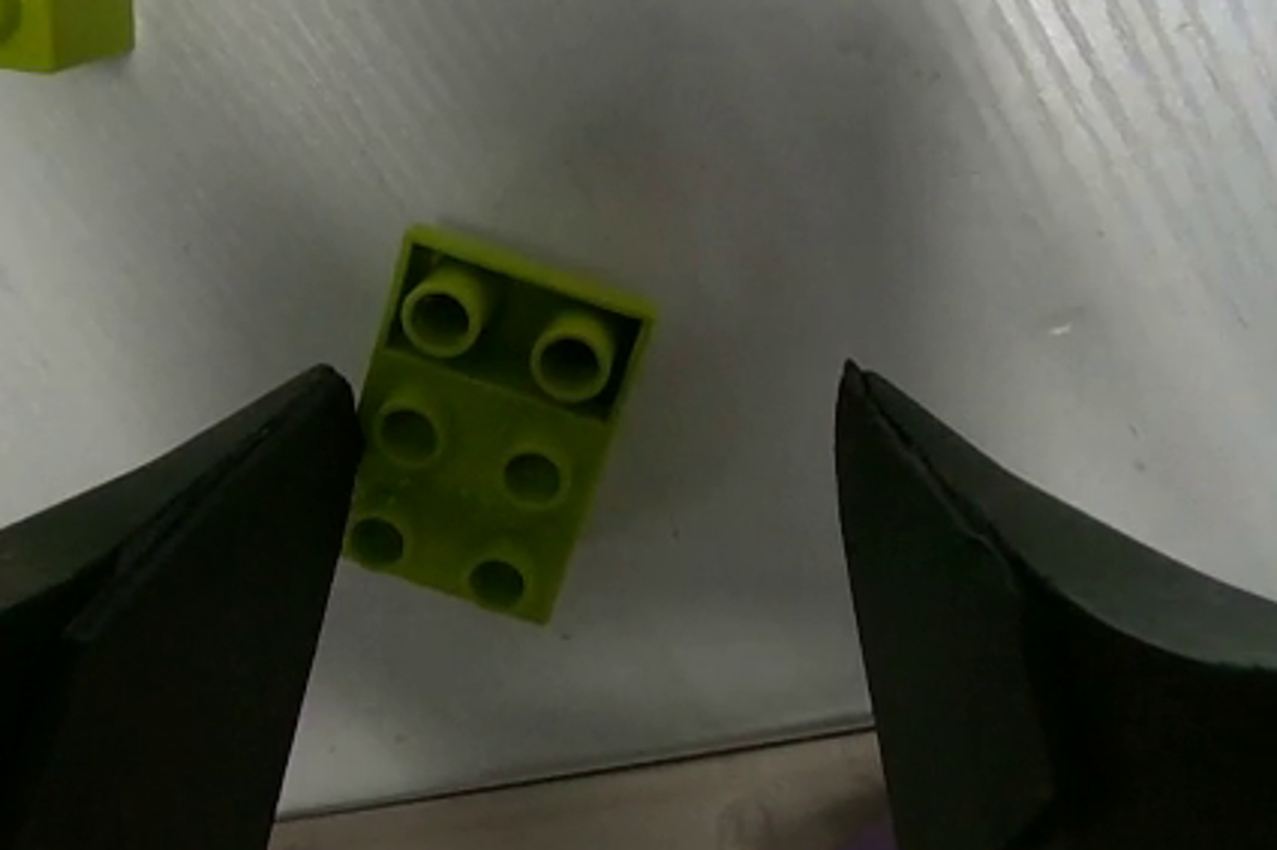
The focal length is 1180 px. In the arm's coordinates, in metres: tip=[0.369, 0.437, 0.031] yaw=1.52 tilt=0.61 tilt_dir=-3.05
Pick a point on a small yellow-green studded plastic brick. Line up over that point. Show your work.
Small yellow-green studded plastic brick: at (500, 428)
Going straight down, the gripper lands at: (594, 394)
Gap right in the picture ≈ -0.010 m
Gap up in the picture ≈ -0.002 m
Picture right, in the arm's axes = (cos(yaw), sin(yaw)) = (cos(1.52), sin(1.52)) = (0.051, 0.999)
Picture up, in the arm's axes = (-sin(yaw), cos(yaw)) = (-0.999, 0.051)
Move = gap right * picture right + gap up * picture up = -0.010 * (0.051, 0.999) + (-0.002) * (-0.999, 0.051) = (0.001, -0.010) m
Goal = tip + move = (0.369, 0.437) + (0.001, -0.010) = (0.370, 0.427) m
Distance to move = sqrt(0.001^2 + (-0.010)^2) = 0.010 m
Lined up before the move (within 0.02 m)? 0.010 < 0.02, so yes
